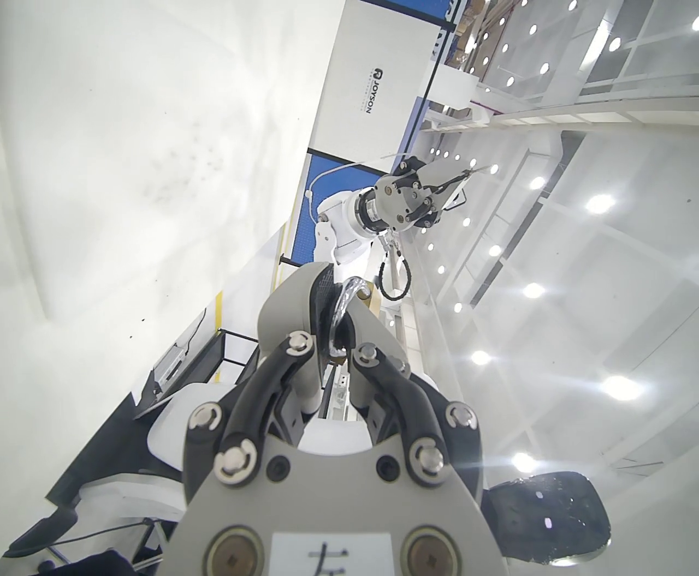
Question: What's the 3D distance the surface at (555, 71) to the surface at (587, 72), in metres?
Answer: 1.04

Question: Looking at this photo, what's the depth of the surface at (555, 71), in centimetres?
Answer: 674

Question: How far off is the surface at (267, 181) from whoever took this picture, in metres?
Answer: 0.49

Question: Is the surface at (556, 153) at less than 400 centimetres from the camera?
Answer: No

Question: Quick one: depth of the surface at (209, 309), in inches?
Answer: 84

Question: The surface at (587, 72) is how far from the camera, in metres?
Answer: 5.92

